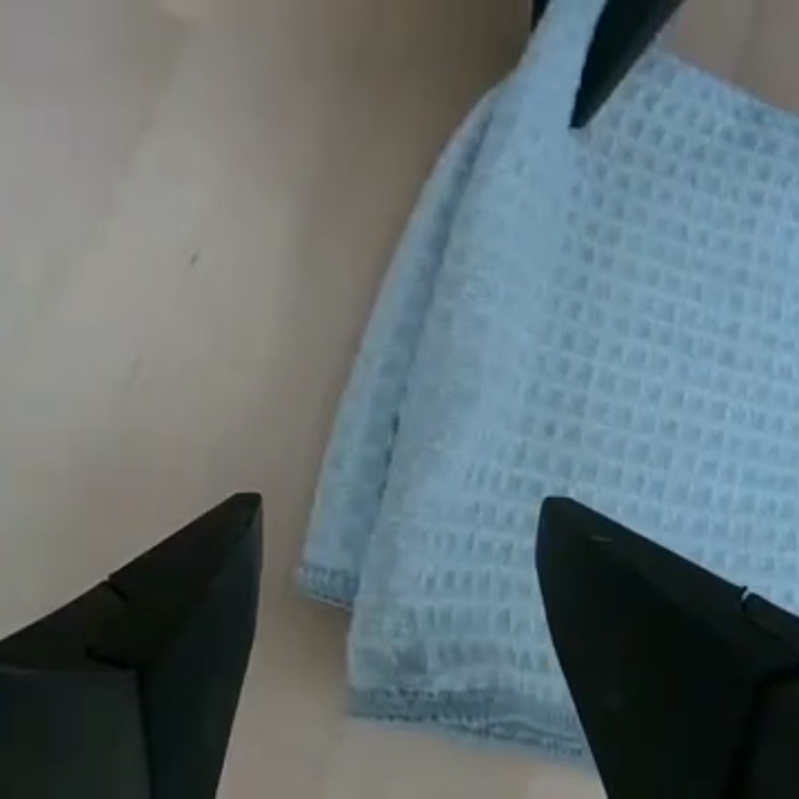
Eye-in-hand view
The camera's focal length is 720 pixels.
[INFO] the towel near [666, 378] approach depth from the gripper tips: 0.075 m
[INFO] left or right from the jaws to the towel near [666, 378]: right
